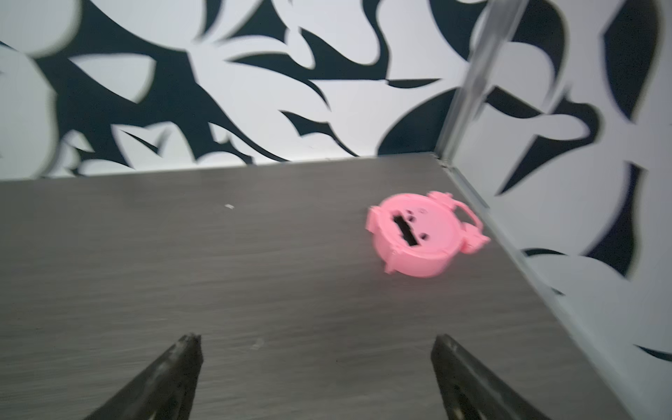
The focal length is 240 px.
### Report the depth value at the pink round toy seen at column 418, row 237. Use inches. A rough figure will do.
In camera coordinates, the pink round toy seen at column 418, row 237 has a depth of 11 inches.

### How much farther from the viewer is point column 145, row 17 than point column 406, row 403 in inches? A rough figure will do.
Depth-wise, point column 145, row 17 exceeds point column 406, row 403 by 5 inches.

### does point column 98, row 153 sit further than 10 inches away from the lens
Yes

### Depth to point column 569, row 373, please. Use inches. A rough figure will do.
Along the camera's viewing axis, point column 569, row 373 is 9 inches out.

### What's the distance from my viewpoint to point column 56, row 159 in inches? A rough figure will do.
In camera coordinates, point column 56, row 159 has a depth of 18 inches.

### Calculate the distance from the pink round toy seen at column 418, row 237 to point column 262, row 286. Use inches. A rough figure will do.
A string stretched from the pink round toy seen at column 418, row 237 to point column 262, row 286 would measure 8 inches.

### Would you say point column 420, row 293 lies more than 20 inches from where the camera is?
No

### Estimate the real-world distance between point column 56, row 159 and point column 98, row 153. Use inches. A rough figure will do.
Measured point to point, point column 56, row 159 and point column 98, row 153 are 3 inches apart.

